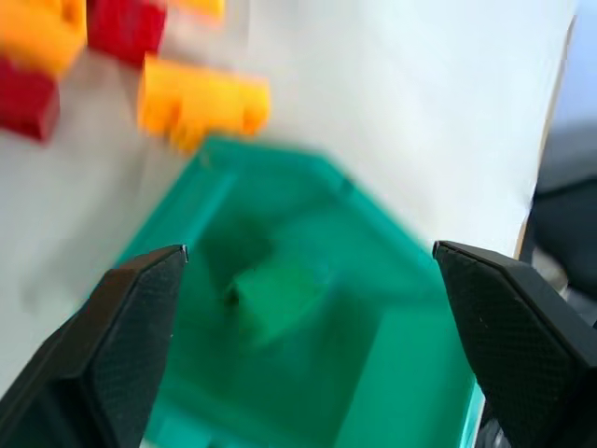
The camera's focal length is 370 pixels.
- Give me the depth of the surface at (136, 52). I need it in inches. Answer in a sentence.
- The surface at (136, 52) is at a depth of 6.9 inches.
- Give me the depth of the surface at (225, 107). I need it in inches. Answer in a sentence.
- The surface at (225, 107) is at a depth of 6.8 inches.
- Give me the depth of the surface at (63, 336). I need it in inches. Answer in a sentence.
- The surface at (63, 336) is at a depth of 2.4 inches.
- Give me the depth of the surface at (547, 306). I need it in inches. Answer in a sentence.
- The surface at (547, 306) is at a depth of 2.5 inches.
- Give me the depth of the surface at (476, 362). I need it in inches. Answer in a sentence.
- The surface at (476, 362) is at a depth of 3.2 inches.
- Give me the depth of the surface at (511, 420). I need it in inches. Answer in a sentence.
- The surface at (511, 420) is at a depth of 2.7 inches.
